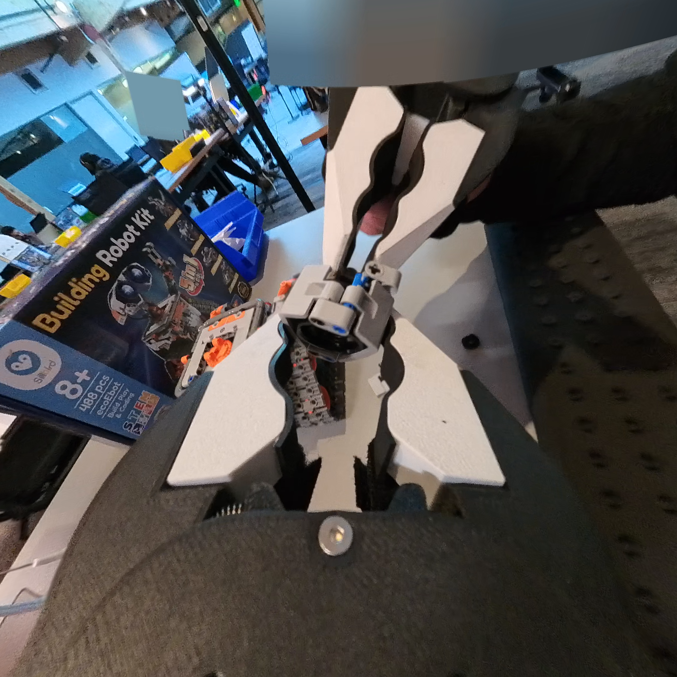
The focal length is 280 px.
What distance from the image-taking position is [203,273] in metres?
0.449

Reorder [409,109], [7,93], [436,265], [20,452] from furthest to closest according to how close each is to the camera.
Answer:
1. [7,93]
2. [20,452]
3. [436,265]
4. [409,109]

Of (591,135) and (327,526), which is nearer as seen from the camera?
(327,526)

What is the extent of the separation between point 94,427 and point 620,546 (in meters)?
0.431

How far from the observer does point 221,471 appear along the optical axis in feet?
0.206

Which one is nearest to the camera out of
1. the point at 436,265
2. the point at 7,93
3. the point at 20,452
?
the point at 436,265

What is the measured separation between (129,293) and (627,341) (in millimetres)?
484

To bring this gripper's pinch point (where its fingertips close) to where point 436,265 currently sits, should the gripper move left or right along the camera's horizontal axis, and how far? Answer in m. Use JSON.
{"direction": "right", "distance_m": 0.125}

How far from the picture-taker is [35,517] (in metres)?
1.706

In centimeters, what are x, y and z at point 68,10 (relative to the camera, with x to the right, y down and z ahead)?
(-451.8, -550.5, 476.1)

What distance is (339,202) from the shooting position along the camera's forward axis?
12.5 cm

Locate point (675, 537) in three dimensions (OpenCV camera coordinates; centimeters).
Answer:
(17.4, 10.3, 14.7)

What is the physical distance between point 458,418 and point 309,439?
25.1 cm

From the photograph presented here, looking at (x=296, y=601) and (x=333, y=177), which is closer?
(x=296, y=601)

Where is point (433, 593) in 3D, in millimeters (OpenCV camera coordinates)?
(14, 38, 43)

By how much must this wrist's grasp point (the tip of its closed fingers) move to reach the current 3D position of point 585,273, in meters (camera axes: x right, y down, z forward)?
(0.215, -0.041, 0.096)

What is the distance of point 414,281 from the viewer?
0.366 m

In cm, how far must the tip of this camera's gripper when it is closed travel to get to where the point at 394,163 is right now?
8.7

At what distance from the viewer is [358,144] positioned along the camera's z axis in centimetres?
12.9

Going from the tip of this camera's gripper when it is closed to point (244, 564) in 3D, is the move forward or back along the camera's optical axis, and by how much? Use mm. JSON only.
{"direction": "back", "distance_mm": 106}

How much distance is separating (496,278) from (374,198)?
19.9 cm

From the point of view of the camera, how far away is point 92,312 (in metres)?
0.307

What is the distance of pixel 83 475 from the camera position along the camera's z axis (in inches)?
17.91

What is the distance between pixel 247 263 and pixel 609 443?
1.765 ft

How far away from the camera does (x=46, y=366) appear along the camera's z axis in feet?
0.878
